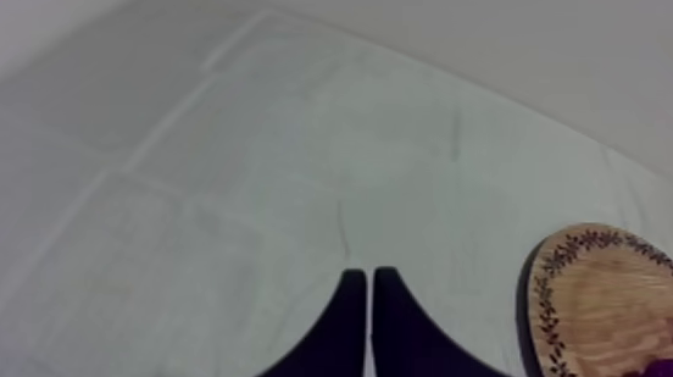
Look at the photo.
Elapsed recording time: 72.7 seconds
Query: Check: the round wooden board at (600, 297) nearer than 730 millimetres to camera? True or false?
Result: true
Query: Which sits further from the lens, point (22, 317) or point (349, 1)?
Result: point (349, 1)
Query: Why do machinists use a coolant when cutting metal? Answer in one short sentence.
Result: Coolant carries away heat and reduces friction, which helps the cutting tool last longer.
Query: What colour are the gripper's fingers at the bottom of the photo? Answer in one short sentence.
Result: The gripper's fingers are very dark, almost black.
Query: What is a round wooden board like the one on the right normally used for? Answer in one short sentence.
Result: It is normally used for serving food or cutting it on.
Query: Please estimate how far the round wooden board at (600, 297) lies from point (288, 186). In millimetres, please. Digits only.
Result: 308
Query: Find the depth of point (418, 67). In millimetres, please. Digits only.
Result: 636
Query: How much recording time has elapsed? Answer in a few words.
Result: 72.7 seconds
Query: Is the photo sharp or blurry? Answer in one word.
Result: Blurry
